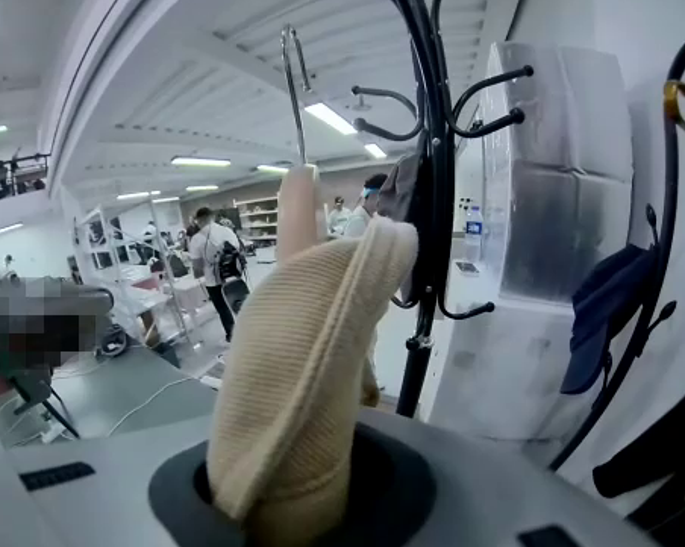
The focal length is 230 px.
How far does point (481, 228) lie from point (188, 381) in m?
2.205

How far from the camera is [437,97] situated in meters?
0.302

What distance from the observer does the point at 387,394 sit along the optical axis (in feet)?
5.786

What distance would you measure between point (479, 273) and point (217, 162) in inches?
167.40

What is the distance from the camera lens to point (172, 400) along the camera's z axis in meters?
1.284

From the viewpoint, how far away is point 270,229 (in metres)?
4.893

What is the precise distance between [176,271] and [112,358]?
4.761 ft

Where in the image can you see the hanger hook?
(291, 93)

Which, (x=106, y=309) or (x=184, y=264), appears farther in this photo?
(x=184, y=264)

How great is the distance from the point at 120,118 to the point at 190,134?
3.934ft

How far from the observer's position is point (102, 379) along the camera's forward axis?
4.270ft

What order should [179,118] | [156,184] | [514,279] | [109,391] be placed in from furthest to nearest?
1. [156,184]
2. [179,118]
3. [109,391]
4. [514,279]

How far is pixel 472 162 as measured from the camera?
3.513 feet

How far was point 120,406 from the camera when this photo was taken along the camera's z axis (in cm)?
109.4

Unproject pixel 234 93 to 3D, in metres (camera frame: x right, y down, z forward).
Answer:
(-1.118, -2.031, 1.985)

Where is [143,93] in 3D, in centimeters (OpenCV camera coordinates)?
(-183.5, -181.2, 137.3)

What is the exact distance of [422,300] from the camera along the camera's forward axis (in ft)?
1.386

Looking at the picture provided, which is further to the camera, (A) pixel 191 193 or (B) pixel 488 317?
(A) pixel 191 193
